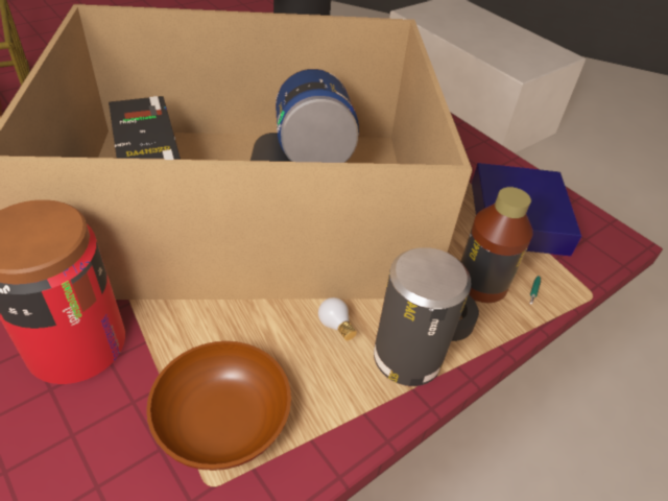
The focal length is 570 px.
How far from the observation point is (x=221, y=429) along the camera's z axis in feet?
1.559

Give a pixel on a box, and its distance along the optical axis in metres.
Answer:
(543,208), 0.666 metres

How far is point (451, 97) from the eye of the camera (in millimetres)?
2060

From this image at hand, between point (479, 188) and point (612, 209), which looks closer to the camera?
point (479, 188)

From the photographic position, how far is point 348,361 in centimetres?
53.6

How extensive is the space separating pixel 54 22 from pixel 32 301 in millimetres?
769

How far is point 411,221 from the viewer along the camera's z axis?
518mm

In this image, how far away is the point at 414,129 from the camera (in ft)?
2.167

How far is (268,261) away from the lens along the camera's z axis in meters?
0.543

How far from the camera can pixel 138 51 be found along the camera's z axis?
691 mm

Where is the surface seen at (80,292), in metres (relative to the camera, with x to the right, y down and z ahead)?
(-0.195, 0.033, 0.436)

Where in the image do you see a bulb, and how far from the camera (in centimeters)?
(336, 317), 54.2 centimeters

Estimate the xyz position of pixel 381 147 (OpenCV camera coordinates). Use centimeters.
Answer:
(6.6, -14.3, 78.4)

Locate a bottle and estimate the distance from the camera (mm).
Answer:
(497, 245), 543 mm

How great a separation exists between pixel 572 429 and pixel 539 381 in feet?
0.433

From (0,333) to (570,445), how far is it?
3.847 ft

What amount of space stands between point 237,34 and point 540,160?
5.292 ft

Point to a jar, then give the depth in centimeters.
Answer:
(315,118), 58.8 centimeters

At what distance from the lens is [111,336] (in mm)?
495

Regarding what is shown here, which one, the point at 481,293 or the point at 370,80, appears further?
the point at 370,80

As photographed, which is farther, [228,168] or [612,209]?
[612,209]
